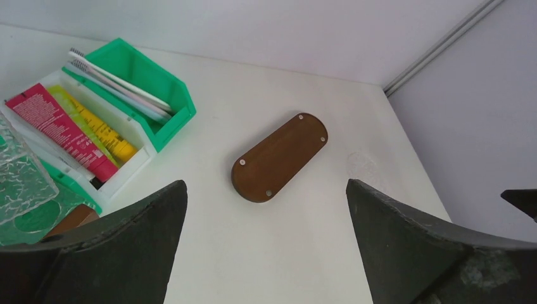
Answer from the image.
Relative to the jaws, the side-to-side position of the brown board at pixel (265, 168) is 0.6 cm to the left.
